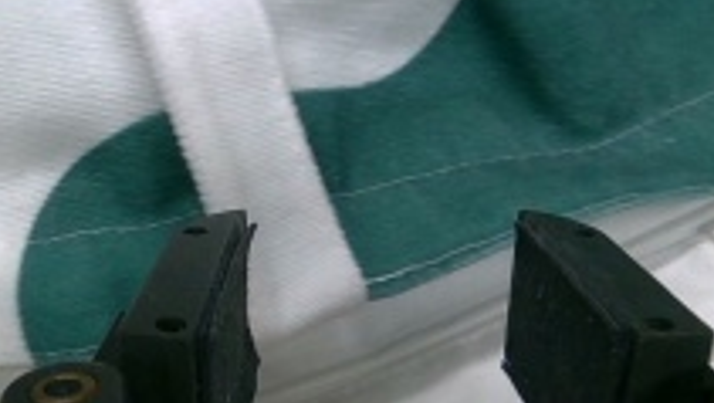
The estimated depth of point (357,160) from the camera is 152mm.
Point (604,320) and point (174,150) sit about 76mm from each other.
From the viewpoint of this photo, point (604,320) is 82mm away.
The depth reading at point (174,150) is 125mm.
